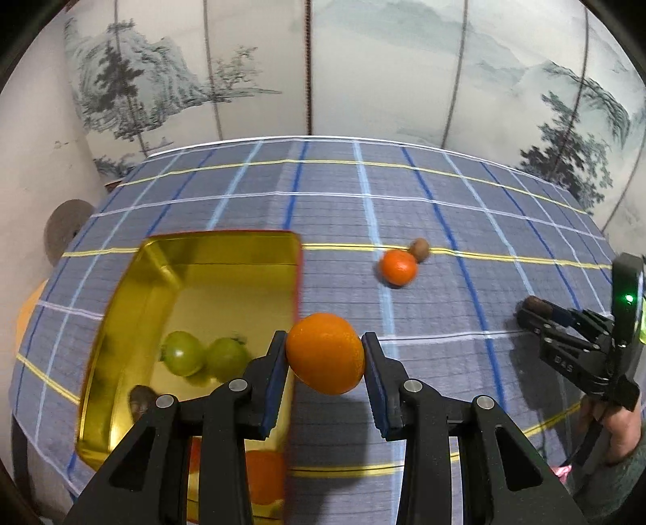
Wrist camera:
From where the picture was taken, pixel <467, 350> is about 192 millimetres away.
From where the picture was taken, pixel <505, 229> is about 305 millimetres away.
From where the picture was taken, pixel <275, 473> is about 113 millimetres away.
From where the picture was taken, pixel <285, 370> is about 101 millimetres away.
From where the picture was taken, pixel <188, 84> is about 729 millimetres away.
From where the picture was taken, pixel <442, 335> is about 204 millimetres away.
